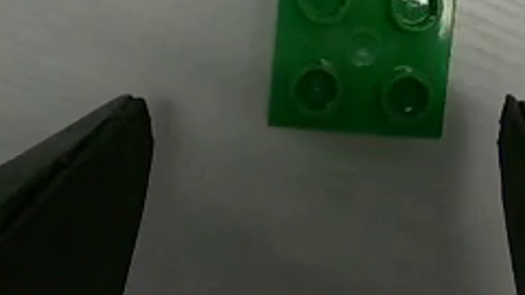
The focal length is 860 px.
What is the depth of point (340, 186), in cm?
17.0
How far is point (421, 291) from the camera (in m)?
0.174
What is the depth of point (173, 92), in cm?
16.6
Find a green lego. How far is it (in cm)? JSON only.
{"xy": [362, 62], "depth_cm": 15.4}
